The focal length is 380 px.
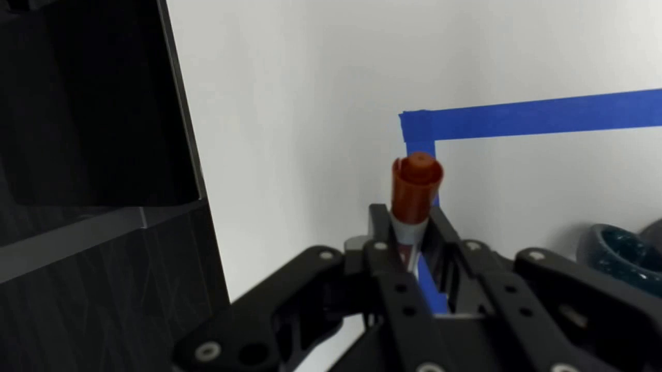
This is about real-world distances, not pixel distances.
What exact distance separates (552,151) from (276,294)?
243 mm

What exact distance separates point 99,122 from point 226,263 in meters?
0.440

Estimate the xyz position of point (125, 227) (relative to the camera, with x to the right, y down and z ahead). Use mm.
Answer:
(-446, 85, 815)

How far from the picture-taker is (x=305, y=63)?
12.99 inches

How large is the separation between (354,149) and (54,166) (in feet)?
2.431

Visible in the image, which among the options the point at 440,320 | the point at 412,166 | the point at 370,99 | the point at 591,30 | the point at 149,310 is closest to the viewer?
the point at 440,320

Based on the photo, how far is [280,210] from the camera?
38.1 cm

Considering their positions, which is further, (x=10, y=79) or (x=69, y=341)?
(x=69, y=341)

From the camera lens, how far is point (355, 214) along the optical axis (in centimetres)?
34.6

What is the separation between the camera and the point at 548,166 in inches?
10.62

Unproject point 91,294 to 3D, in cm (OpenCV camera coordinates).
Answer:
(-119.3, 53.0, 187.6)

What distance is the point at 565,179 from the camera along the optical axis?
26.7 cm

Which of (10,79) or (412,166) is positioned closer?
(412,166)

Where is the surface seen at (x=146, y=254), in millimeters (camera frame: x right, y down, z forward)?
(-799, 288, 1619)

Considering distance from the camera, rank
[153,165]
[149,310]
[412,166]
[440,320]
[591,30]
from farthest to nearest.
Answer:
[149,310] → [153,165] → [591,30] → [412,166] → [440,320]

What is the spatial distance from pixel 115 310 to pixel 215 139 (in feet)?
5.941

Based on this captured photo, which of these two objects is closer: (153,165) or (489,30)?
(489,30)

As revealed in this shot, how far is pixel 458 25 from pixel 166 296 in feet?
5.516

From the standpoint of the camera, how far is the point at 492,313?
0.302ft

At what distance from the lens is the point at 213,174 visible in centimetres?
40.8

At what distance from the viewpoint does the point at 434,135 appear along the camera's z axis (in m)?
0.298

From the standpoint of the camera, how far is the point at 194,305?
5.135 ft
